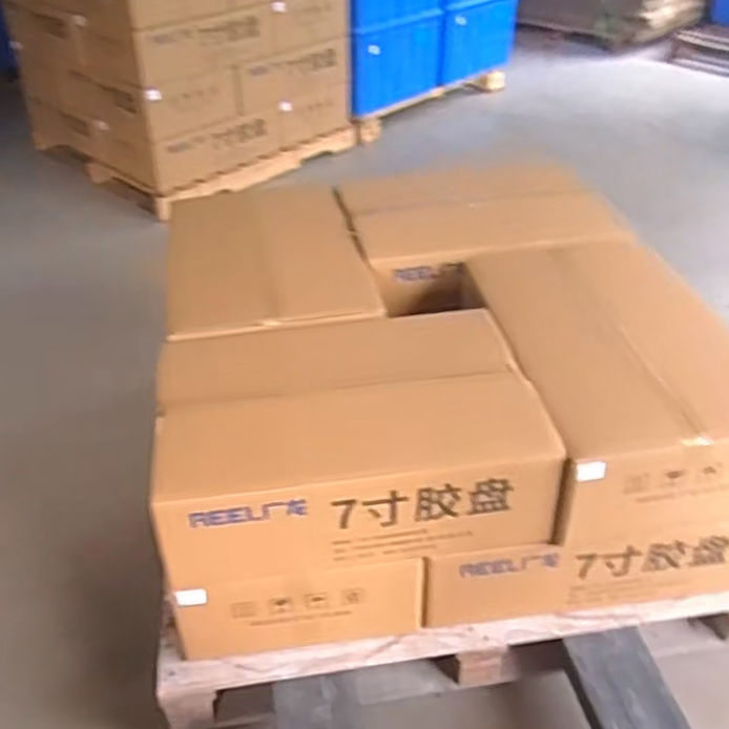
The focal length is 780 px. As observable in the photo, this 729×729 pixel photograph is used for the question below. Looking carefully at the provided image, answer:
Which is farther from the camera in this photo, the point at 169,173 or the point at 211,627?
the point at 169,173

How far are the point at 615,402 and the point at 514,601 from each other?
0.389 metres

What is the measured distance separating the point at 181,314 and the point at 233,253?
0.194 m

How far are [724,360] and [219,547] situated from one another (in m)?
0.837

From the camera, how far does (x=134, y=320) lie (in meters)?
1.909

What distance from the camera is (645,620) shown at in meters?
1.428

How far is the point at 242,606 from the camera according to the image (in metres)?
1.240

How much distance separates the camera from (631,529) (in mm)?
1280

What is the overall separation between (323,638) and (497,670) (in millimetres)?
323

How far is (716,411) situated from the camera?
1192 millimetres

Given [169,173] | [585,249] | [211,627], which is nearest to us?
[211,627]

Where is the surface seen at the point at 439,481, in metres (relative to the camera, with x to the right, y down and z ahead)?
(0.112, 0.175, 1.163)

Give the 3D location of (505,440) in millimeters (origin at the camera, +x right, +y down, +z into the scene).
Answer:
(209, 112, 1150)

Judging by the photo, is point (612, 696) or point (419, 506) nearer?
point (419, 506)

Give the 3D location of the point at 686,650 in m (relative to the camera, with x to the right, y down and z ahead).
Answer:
(0.627, 0.557, 1.517)

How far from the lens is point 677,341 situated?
1297 mm

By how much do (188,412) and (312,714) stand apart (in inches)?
20.85

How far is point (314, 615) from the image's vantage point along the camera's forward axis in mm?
1283

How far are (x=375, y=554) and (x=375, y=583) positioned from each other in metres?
0.073

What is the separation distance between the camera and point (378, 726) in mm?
1320

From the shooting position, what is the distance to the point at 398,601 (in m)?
1.305

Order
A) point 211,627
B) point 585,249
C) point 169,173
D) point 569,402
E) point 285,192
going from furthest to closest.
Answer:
point 169,173 → point 285,192 → point 585,249 → point 569,402 → point 211,627

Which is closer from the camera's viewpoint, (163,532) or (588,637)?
(163,532)
